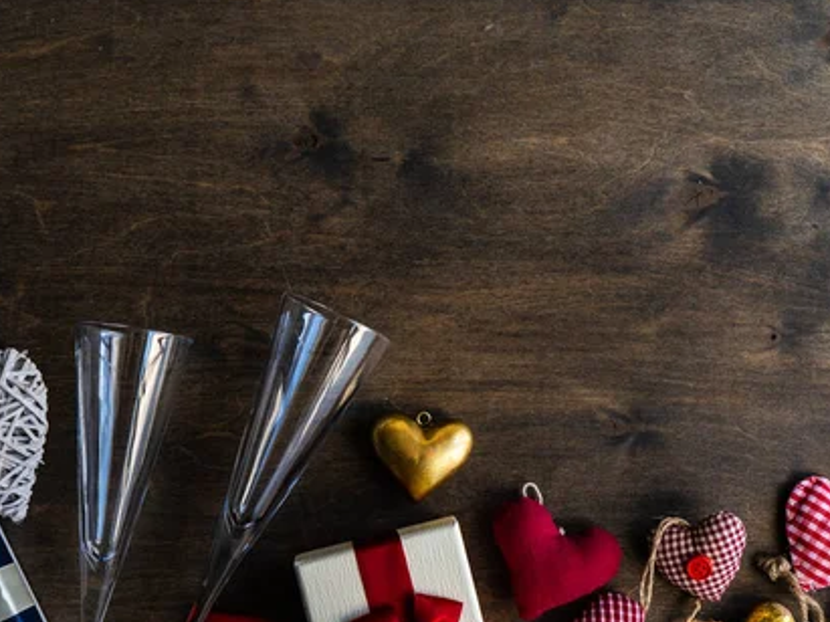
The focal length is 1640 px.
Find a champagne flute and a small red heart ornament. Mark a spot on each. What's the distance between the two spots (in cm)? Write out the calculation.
Champagne flute: pixel (108, 513), depth ≈ 82.3 cm
Small red heart ornament: pixel (552, 558), depth ≈ 86.1 cm
Difference across the image ≈ 22.8 cm
Depth difference = 86.1 − 82.3 = 3.8 cm
Total distance = √(difference across the image² + depth difference²) = √(22.8² + 3.8²) = 23.1 cm
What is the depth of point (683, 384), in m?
0.887
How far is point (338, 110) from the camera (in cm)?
88.2
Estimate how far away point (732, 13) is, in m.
0.887
